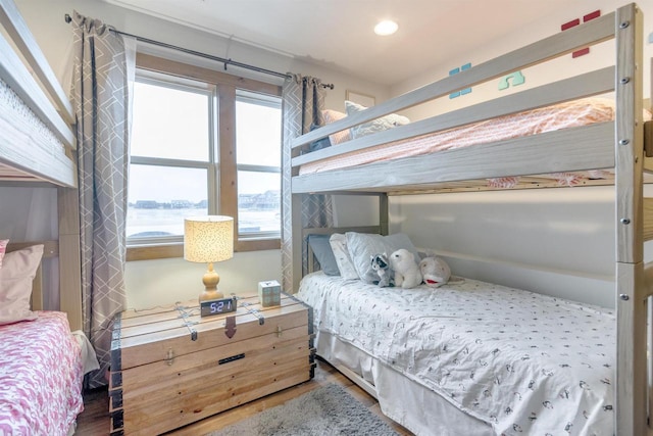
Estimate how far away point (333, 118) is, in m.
2.215
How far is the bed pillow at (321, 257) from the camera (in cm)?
239.5
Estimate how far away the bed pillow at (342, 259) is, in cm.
227.5
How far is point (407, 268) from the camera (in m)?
2.016
